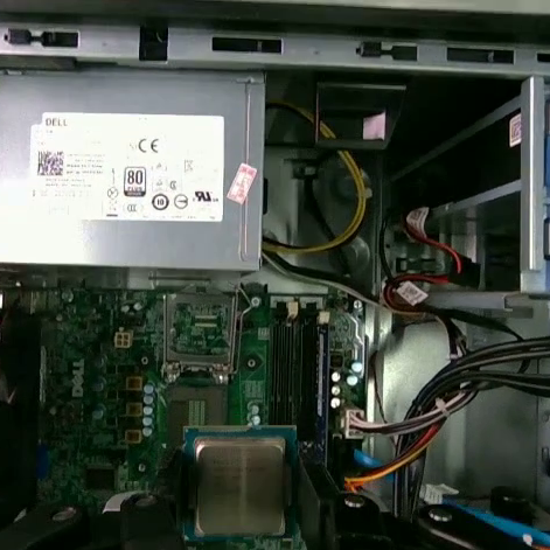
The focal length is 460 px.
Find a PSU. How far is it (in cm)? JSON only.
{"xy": [97, 176], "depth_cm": 18.4}
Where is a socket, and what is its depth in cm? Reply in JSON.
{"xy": [196, 408], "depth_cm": 32.3}
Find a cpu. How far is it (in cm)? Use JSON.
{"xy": [241, 486], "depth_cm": 14.9}
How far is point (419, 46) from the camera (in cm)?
17.8
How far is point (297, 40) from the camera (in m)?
0.177
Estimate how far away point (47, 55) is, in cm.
17.5
